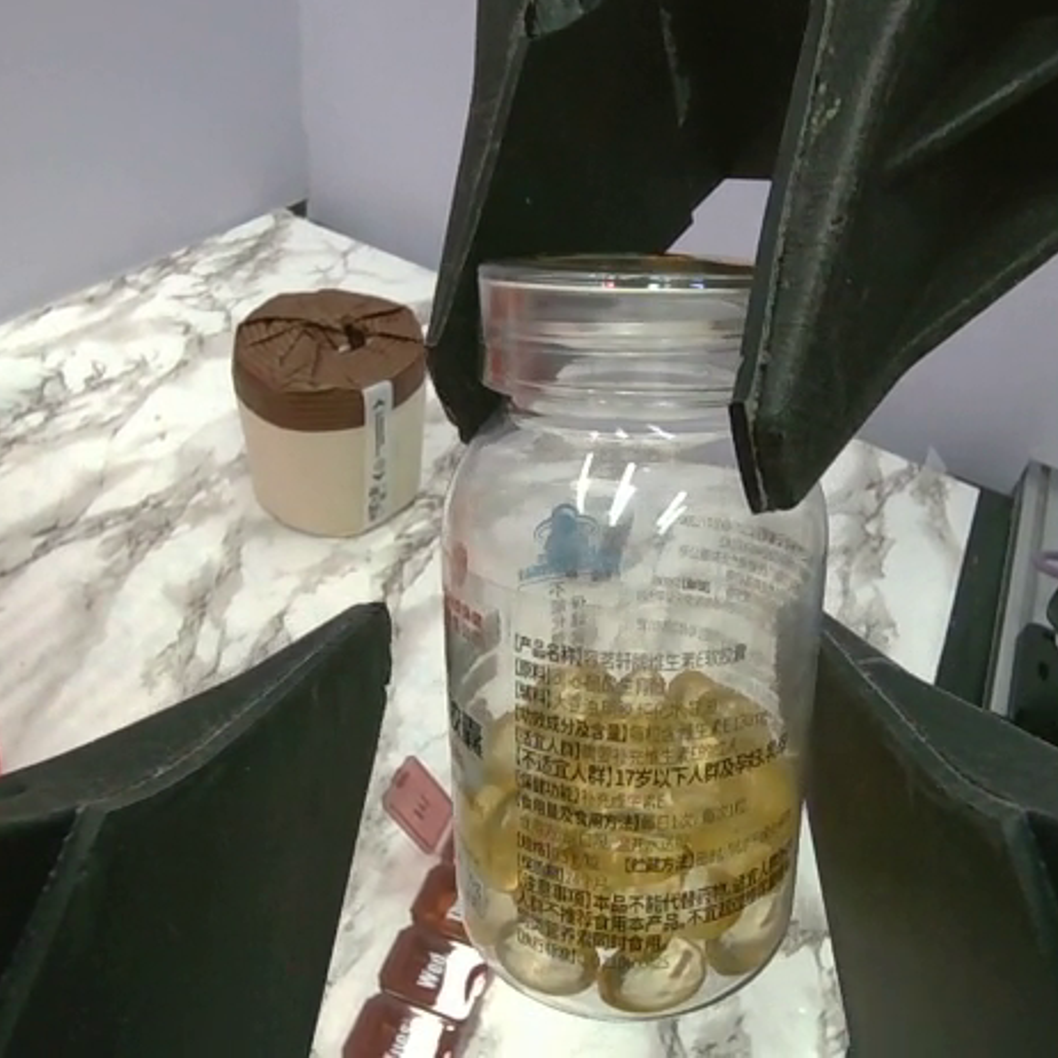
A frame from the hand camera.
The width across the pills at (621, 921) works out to 44 mm.
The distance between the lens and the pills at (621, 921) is 109 mm.
